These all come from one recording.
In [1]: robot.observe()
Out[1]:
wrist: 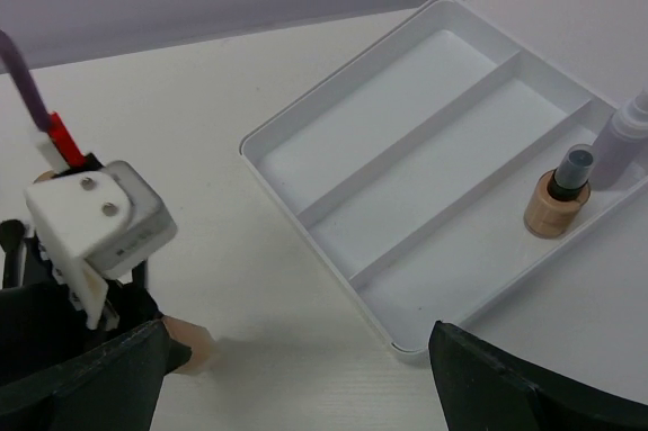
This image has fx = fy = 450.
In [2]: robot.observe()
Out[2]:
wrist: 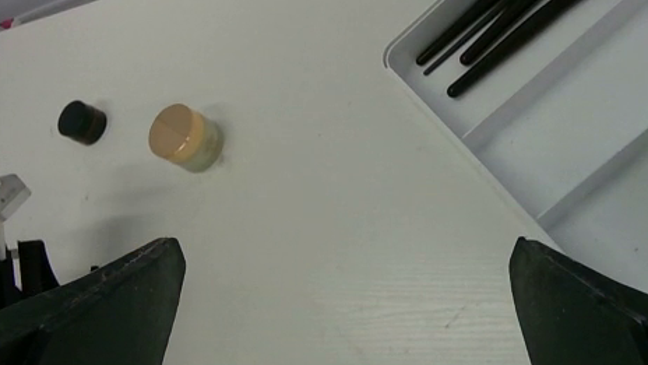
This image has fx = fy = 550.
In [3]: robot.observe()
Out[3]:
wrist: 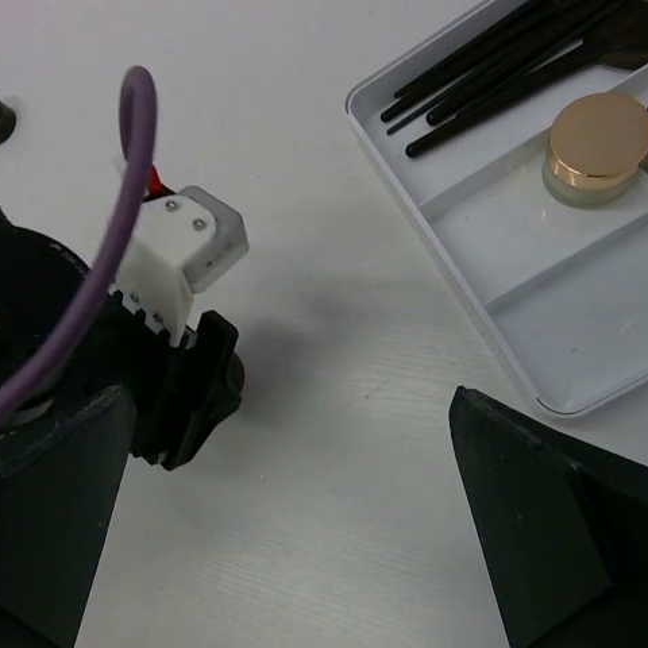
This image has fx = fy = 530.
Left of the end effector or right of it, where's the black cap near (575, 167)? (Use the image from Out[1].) right
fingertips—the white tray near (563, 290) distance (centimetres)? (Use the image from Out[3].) around 26.5 cm
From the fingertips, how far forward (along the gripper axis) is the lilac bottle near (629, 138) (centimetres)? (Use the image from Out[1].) around 19.1 cm
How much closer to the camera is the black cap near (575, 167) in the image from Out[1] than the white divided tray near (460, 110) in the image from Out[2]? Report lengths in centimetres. 14.8 cm
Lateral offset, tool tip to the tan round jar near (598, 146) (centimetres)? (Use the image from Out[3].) right: 18.3 cm
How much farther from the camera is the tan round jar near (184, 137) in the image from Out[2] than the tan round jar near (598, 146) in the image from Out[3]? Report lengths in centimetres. 19.9 cm
